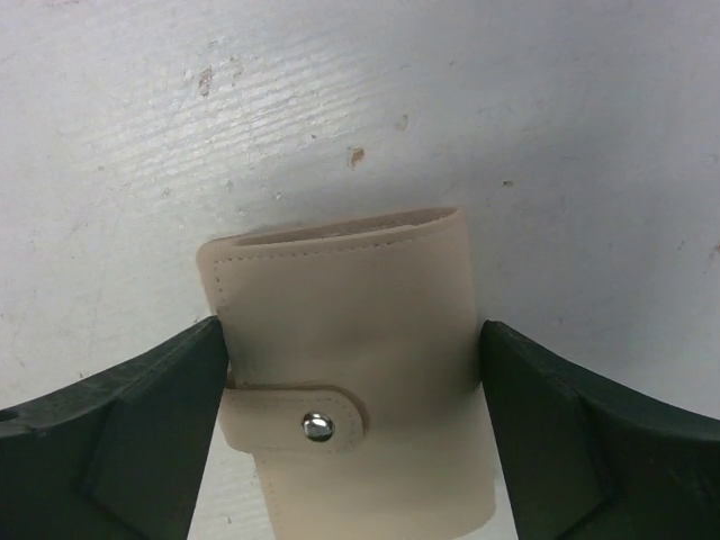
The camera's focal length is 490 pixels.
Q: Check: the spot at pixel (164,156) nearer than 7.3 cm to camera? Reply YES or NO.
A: NO
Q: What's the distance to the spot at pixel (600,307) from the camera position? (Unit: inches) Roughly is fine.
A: The depth is 6 in.
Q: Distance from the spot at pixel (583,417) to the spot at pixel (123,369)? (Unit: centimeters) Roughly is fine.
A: Estimated: 9 cm.
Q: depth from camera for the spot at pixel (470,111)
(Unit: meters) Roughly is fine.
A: Roughly 0.13 m from the viewpoint.
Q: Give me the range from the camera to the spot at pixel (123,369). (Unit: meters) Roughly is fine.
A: Depth: 0.10 m.
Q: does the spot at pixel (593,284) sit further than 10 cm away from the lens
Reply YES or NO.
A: YES
